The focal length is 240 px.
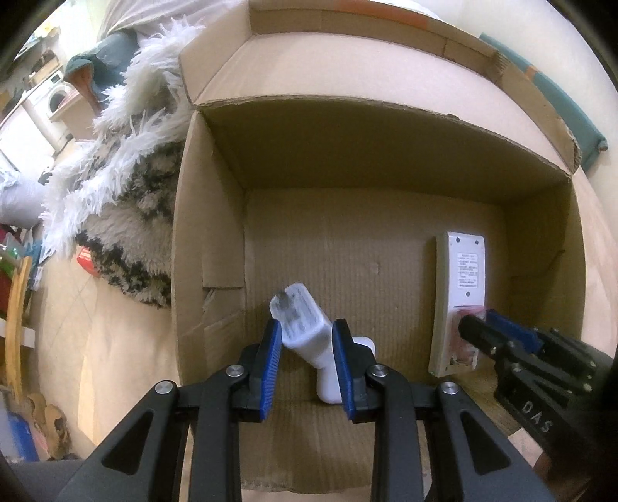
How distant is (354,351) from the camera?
3.55 inches

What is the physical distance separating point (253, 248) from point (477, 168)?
177mm

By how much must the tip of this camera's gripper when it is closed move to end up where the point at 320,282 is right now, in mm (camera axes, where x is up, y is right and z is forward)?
(20, 10, 48)

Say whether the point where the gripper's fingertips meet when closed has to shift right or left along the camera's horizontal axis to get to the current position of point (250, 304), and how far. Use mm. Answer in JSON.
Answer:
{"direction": "left", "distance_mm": 42}

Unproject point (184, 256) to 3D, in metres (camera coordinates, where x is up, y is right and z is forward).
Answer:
(0.002, -0.047, 0.083)

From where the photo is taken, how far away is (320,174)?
0.160 metres

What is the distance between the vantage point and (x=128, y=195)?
135mm

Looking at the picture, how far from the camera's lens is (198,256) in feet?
0.316

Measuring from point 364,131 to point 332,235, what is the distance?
0.294 ft

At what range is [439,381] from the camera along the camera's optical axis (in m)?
0.166

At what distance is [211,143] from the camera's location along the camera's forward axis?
0.100 m

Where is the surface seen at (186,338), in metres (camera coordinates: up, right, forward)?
(-0.029, -0.047, 0.081)

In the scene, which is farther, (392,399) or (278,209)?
(278,209)

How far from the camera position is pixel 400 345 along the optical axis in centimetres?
17.3

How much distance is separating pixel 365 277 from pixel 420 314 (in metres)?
0.058

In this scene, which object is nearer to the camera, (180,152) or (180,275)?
(180,275)

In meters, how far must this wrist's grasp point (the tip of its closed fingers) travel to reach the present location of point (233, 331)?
0.050

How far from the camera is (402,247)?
0.182 meters

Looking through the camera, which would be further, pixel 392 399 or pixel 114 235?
pixel 114 235

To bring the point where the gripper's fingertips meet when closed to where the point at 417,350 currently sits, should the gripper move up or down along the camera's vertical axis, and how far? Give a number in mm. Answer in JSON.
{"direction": "down", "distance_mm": 38}

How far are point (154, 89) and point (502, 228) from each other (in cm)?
34.8

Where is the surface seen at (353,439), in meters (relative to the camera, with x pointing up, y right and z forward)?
(-0.140, 0.037, 0.147)

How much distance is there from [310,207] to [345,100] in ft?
0.337

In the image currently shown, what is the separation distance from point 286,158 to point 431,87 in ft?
0.334

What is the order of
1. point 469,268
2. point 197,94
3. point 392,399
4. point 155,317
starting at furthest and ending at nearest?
point 155,317 > point 469,268 > point 197,94 > point 392,399

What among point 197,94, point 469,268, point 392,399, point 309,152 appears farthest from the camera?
point 469,268

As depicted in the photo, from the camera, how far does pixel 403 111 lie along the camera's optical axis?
0.086 meters
